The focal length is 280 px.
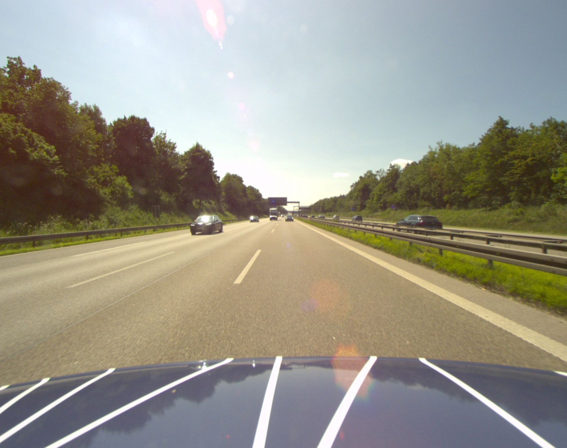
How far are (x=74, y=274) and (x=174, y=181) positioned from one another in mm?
52057

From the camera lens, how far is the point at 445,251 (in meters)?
7.53

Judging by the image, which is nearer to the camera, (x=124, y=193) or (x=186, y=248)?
(x=186, y=248)

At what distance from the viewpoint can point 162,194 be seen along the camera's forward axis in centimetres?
4503

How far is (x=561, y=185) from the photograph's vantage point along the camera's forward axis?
1283 inches

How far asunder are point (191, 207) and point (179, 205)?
4.85 meters

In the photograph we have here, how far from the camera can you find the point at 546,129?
38.7 metres

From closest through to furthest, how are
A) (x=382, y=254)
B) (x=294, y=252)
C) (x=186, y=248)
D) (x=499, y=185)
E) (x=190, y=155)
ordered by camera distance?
1. (x=382, y=254)
2. (x=294, y=252)
3. (x=186, y=248)
4. (x=499, y=185)
5. (x=190, y=155)

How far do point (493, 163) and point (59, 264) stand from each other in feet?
168

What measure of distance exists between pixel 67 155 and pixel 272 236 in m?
22.7

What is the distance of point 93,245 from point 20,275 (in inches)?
391

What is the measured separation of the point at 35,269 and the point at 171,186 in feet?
156

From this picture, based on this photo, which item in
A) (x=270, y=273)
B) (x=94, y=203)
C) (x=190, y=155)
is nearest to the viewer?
(x=270, y=273)

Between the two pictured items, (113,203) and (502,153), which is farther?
(502,153)

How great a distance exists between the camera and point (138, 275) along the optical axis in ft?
26.6

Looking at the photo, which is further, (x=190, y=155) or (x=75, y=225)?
(x=190, y=155)

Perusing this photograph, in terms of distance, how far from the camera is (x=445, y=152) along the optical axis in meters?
52.2

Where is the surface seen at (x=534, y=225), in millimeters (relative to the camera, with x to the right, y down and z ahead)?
(26723, 188, 30256)

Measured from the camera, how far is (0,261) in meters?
11.6

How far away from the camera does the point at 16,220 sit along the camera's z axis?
18.3 m

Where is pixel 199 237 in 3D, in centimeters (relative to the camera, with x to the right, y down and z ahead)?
(-637, 103, 2102)

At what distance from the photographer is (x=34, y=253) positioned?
1378 cm

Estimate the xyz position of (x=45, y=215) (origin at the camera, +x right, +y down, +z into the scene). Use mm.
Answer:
(-19265, -652, 22209)
